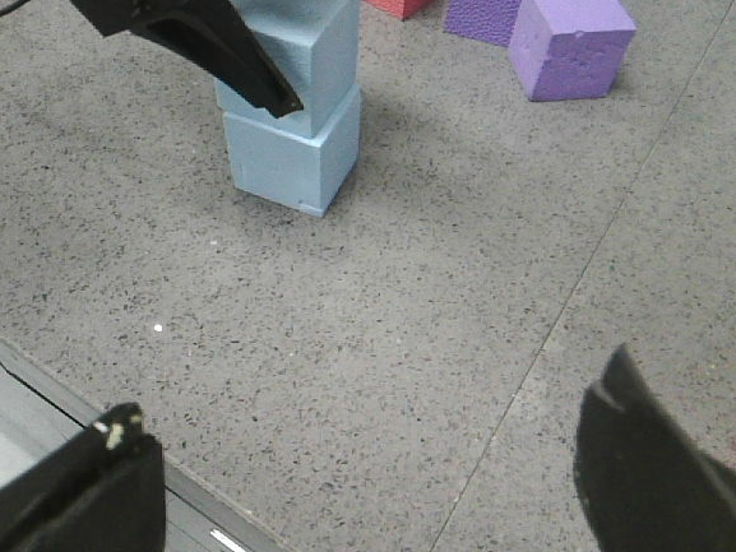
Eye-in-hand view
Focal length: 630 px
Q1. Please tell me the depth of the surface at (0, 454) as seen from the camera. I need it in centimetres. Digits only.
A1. 117.1

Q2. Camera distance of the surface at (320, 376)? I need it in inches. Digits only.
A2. 12.8

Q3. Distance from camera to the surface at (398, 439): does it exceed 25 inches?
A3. Nope.

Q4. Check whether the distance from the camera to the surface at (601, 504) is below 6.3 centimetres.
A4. Nope.

